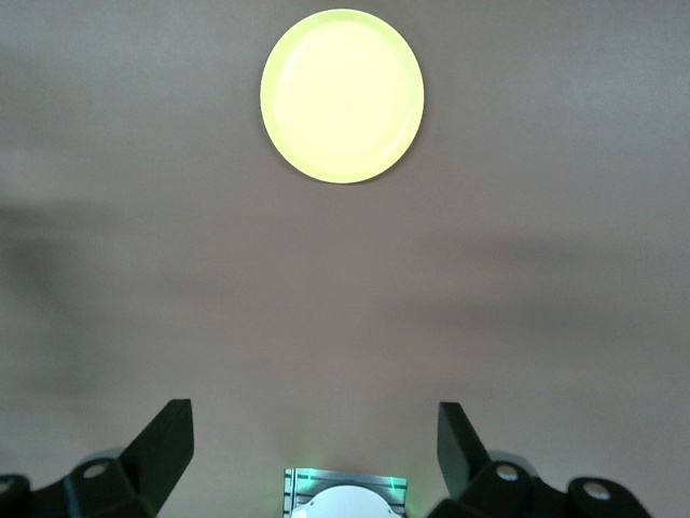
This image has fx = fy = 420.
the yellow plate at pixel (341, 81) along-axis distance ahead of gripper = 13.5 inches
